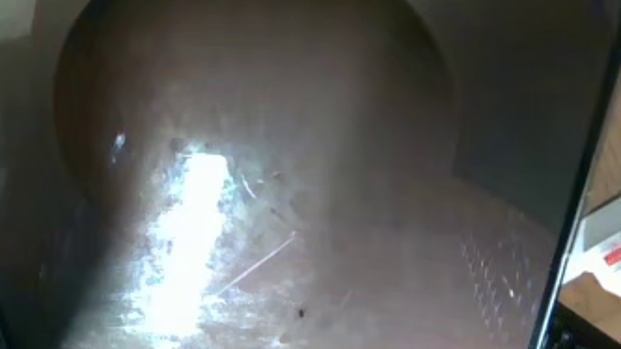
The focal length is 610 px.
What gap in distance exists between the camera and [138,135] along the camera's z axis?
0.237 feet

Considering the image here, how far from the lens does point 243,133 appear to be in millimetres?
73

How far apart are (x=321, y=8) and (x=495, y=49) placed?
0.02 metres

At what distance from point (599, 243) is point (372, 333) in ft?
1.42

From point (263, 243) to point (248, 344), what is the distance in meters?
0.02

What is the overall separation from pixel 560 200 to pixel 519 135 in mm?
12

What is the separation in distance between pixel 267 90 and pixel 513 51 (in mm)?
28

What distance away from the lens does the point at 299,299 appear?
0.09 m

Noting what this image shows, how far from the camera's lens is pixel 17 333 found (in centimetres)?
9.0

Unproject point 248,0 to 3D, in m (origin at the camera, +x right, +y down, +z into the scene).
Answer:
(-0.007, -0.019, 0.064)

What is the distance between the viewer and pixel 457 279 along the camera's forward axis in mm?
87

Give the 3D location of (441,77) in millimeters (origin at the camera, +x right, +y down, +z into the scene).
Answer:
(15, -11, 70)

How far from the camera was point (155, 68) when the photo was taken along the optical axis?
6.8cm

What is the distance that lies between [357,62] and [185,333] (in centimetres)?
4.9

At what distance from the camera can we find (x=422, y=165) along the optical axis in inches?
3.02

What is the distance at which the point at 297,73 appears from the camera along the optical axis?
69 mm

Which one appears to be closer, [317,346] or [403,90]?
[403,90]

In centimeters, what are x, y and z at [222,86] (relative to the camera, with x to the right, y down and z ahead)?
(-1.0, -1.0, 6.9)

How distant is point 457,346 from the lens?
3.69 inches
